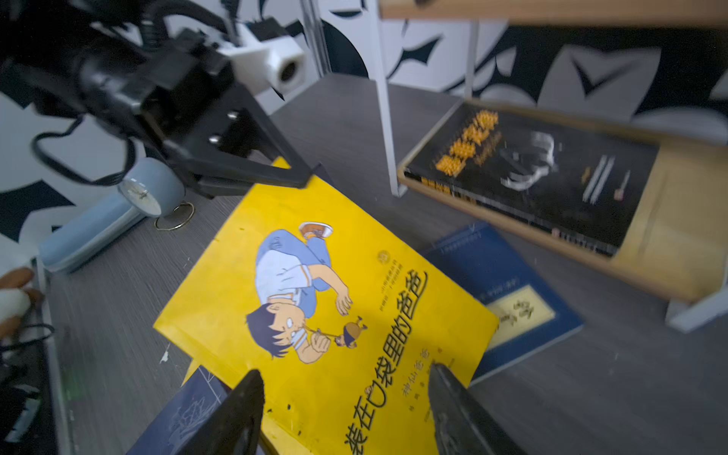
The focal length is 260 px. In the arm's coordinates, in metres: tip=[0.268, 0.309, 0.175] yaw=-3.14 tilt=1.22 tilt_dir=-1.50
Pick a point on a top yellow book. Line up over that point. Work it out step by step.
Top yellow book: at (315, 300)
Going straight down, the gripper lands at: (379, 421)
Error right in the picture ~ -0.034 m
Error up in the picture ~ 0.056 m
Picture right, in the arm's axes = (cos(yaw), sin(yaw)) = (cos(-3.14), sin(-3.14)) = (-1.000, -0.002)
Picture up, in the arm's axes = (-sin(yaw), cos(yaw)) = (0.002, -1.000)
Move = error right * picture right + error up * picture up = -0.034 * (-1.000, -0.002) + 0.056 * (0.002, -1.000) = (0.034, -0.056) m
Goal = tip + move = (0.268, 0.309) + (0.034, -0.056) = (0.302, 0.253) m
Distance to move = sqrt(0.034**2 + (-0.056)**2) = 0.066 m
Lined up already (within 0.02 m)? 0.066 >= 0.02, so no
